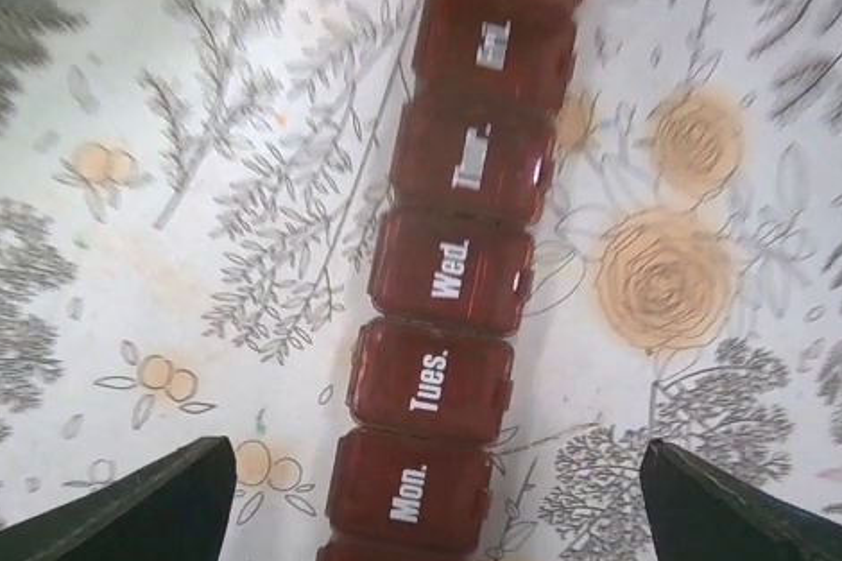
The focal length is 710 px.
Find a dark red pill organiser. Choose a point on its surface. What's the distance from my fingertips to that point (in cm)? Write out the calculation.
Where the fingertips would meet: pixel (438, 457), depth ≈ 14.9 cm
Dark red pill organiser: pixel (472, 169), depth ≈ 17.6 cm
Forward = object depth - fingertip depth = 17.6 - 14.9 = 2.7 cm
Right of the fingertips ≈ 0.8 cm
Down from the fingertips ≈ -6.9 cm
Straight-line distance = sqrt(forward^2 + right^2 + down^2) = sqrt(2.7^2 + 0.8^2 + (-6.9)^2) = 7.5 cm
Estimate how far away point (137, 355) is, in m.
0.20
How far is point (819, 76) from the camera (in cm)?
20.4
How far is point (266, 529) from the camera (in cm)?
19.8
